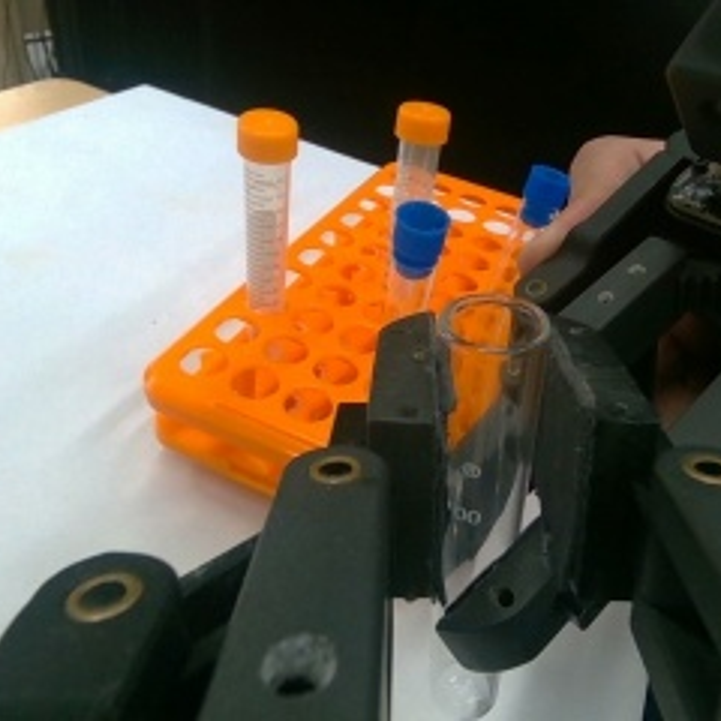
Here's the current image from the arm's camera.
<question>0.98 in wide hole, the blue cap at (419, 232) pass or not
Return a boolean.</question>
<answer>True</answer>
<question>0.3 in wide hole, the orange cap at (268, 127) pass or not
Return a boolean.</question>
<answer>False</answer>
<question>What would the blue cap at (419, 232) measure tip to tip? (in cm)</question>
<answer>Roughly 2.1 cm</answer>
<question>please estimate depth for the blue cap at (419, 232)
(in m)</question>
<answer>Roughly 0.188 m</answer>
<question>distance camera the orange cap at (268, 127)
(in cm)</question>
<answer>Roughly 22.3 cm</answer>
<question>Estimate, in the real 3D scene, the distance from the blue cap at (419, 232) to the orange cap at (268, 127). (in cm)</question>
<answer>Roughly 7.6 cm</answer>
